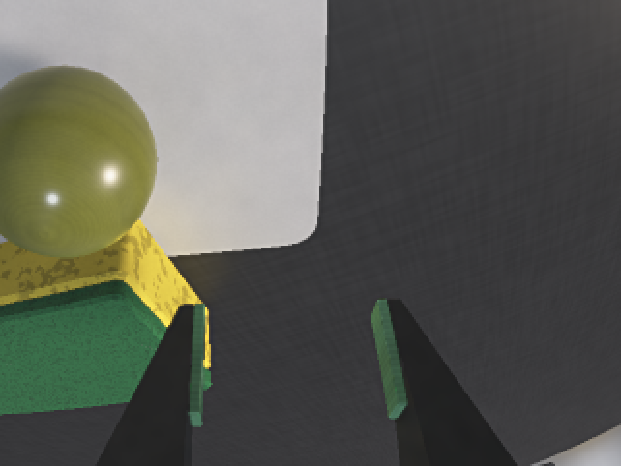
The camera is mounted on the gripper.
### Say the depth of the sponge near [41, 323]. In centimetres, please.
12.1 centimetres, roughly.

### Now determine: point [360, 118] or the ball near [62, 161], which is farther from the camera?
Point [360, 118] is deeper.

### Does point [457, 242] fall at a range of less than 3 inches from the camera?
no

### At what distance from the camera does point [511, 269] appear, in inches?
The camera is 7.9 inches from point [511, 269].

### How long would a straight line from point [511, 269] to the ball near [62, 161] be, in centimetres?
About 17.5 centimetres apart.

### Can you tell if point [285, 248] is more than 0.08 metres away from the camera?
yes

